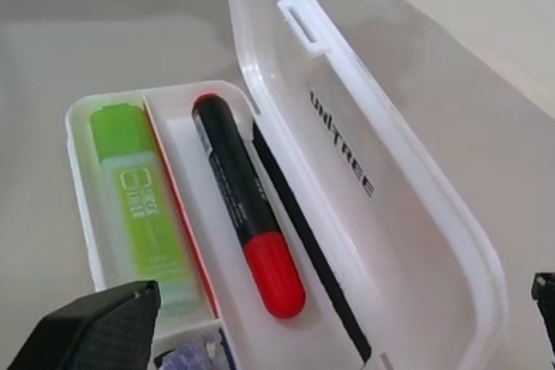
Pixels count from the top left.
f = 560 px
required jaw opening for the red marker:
0.016 m
